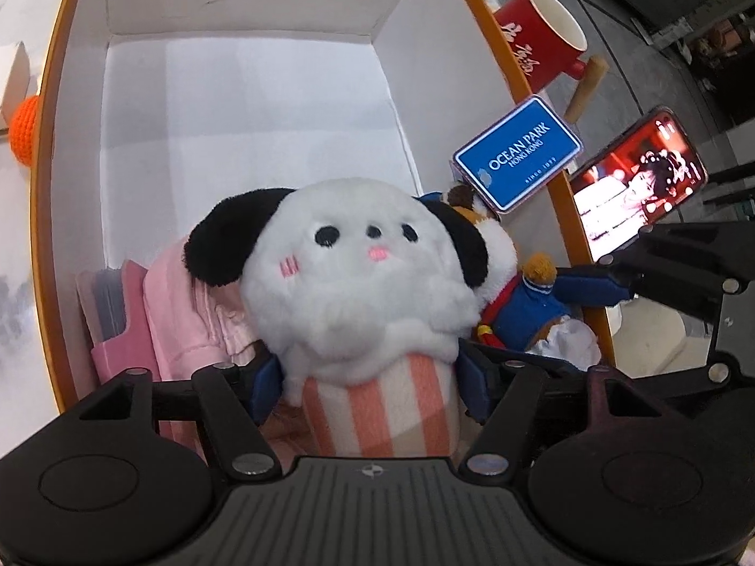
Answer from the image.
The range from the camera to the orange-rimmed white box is 243 mm.
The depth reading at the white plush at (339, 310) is 103 mm.
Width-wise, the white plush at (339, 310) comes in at 67 mm.
